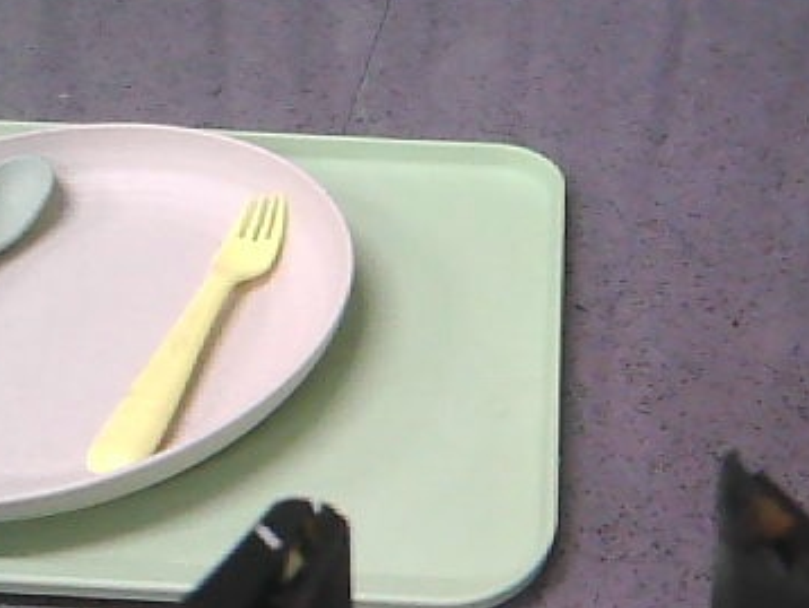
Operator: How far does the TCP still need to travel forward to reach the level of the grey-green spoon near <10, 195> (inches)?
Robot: 14.3 inches
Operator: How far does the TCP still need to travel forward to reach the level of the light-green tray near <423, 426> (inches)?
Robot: 10.1 inches
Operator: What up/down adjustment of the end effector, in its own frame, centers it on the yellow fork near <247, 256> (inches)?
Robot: down: 3.6 inches
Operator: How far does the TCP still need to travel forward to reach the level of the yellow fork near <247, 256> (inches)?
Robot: 13.5 inches
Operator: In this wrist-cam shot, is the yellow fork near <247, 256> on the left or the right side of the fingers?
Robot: left
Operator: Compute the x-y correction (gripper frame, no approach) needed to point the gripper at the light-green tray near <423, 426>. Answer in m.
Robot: left: 0.034 metres, down: 0.124 metres
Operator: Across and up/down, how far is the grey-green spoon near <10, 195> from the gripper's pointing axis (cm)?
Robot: left: 21.9 centimetres, down: 7.1 centimetres
